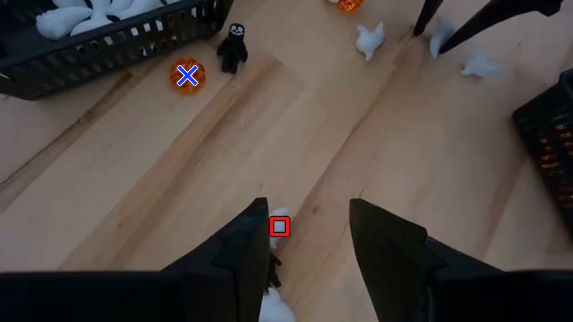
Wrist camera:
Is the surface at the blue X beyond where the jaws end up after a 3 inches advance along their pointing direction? Yep
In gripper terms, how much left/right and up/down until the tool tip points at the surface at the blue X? You'd go 3 inches left and 2 inches up.
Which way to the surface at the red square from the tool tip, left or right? It's left for the surface at the red square.
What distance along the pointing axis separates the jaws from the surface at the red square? 2 inches or so.
